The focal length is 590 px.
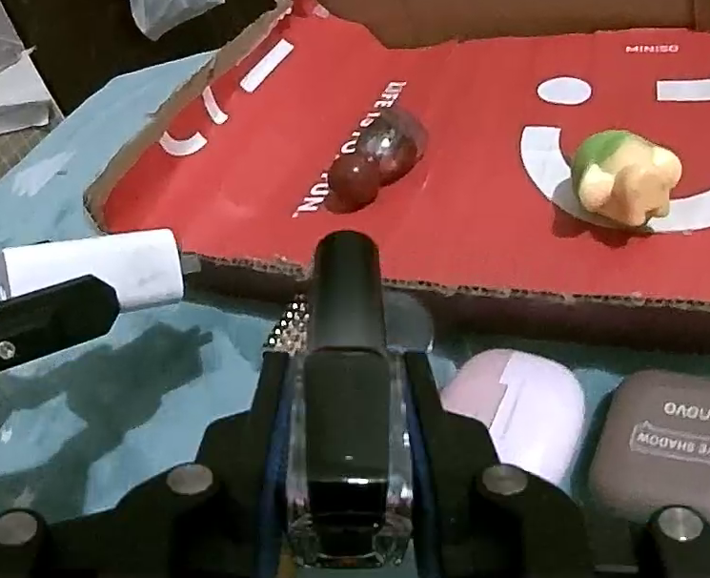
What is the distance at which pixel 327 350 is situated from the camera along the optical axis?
4.42 inches

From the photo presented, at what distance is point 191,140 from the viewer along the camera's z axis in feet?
1.101

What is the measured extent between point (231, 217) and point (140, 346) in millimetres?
88

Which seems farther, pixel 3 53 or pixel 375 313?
pixel 3 53

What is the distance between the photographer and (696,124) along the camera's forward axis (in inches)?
10.04

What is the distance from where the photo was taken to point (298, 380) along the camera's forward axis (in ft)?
0.350

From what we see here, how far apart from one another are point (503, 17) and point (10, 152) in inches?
37.16

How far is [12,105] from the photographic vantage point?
2.988 ft

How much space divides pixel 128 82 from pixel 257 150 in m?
0.381

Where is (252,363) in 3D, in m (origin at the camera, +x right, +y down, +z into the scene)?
(-0.044, 0.032, 0.247)

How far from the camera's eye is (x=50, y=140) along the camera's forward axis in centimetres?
57.5

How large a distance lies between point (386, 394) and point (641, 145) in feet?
0.539

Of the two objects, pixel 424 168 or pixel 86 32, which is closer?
pixel 424 168

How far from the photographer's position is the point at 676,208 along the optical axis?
22.2 cm

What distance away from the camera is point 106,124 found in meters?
0.540

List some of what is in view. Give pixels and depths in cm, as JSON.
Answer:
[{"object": "cardboard box", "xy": [676, 314], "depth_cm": 15.1}, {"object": "dark bottle", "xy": [349, 381], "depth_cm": 10.4}]

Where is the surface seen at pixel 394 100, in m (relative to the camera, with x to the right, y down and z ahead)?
(0.026, -0.123, 0.369)
